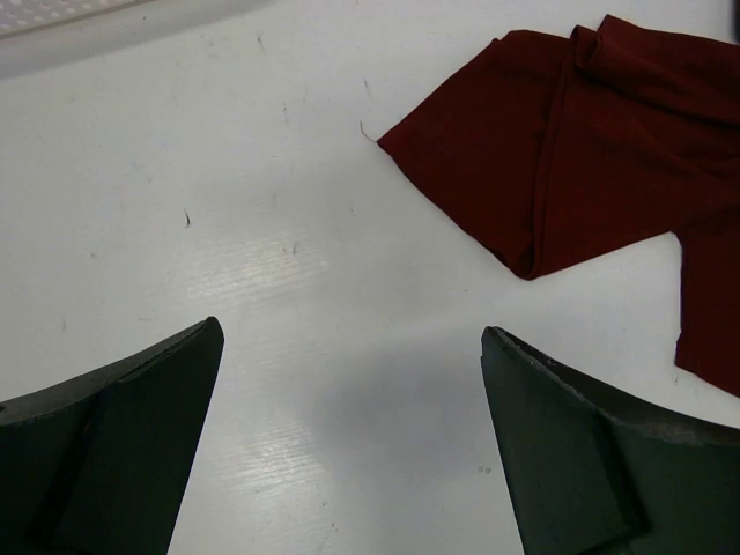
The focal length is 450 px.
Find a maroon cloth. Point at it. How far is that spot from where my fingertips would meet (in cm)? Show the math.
Where the fingertips would meet: at (350, 334), depth ≈ 14.9 cm
Maroon cloth: at (584, 145), depth ≈ 34.9 cm
Ahead = object depth - fingertip depth = 34.9 - 14.9 = 20.0 cm
Right of the fingertips ≈ 17.4 cm
Down from the fingertips ≈ -12.3 cm
Total distance = sqrt(ahead^2 + right^2 + down^2) = sqrt(20.0^2 + 17.4^2 + (-12.3)^2) = 29.2 cm
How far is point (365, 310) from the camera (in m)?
0.331
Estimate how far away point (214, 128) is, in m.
0.332
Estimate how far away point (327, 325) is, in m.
0.328
